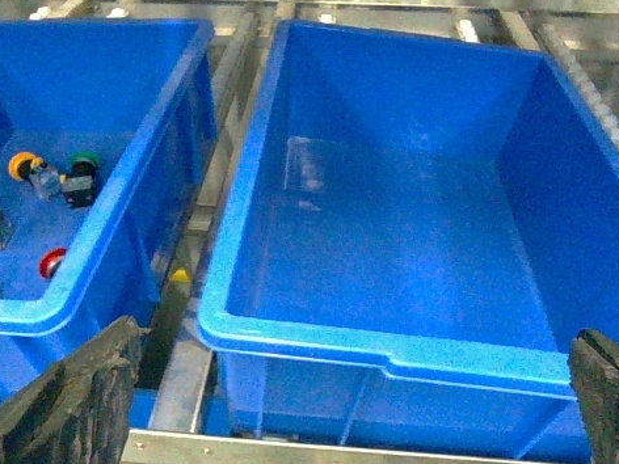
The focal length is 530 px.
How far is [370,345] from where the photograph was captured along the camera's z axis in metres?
0.305

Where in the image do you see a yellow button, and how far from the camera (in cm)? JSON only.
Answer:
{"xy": [24, 167], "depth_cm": 64.9}

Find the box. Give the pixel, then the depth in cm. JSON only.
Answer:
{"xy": [407, 353], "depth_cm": 30.3}

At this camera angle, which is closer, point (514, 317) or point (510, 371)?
point (510, 371)

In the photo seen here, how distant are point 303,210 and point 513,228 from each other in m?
0.258

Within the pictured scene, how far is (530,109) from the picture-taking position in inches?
25.98

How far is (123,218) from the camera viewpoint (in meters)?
0.408

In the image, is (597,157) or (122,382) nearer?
(122,382)

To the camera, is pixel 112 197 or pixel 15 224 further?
pixel 15 224

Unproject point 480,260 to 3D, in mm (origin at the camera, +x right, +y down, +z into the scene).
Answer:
(197, 32, 606)

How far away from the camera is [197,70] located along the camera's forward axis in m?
0.605

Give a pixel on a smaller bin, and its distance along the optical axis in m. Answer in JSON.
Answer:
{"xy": [41, 313], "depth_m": 0.306}

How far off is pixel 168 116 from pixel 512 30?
27.96 inches

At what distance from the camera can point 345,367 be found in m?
0.336

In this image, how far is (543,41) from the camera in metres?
0.915

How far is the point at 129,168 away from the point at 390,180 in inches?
15.31

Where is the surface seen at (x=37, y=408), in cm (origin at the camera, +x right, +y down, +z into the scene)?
(-3.9, 2.5, 7.5)

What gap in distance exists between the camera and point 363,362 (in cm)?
30.6

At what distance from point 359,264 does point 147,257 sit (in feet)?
0.771

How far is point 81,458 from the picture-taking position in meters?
0.071
